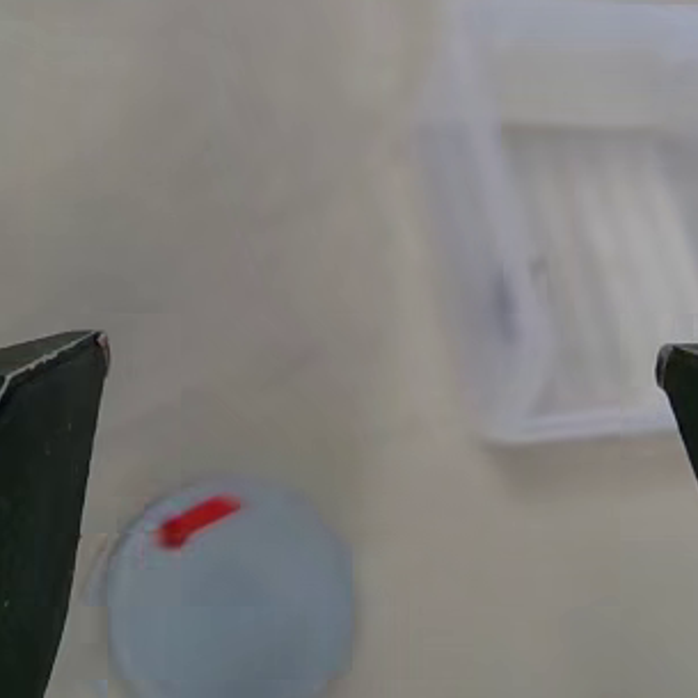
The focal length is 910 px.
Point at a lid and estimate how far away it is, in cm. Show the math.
Pixel: (229, 598)
Opposite edges: (95, 588), (354, 612)
Size in the image = sqrt((354 - 95)**2 + (612 - 588)**2) = 260 px
Physical size ~ 5.2 cm
Distance = focal length * physical size / size in the image = 910 * 5.2 / 260 = 18.2 cm
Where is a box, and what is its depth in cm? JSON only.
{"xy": [637, 243], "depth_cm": 25.7}
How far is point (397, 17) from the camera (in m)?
0.27
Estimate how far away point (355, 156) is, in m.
0.24
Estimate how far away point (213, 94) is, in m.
0.23
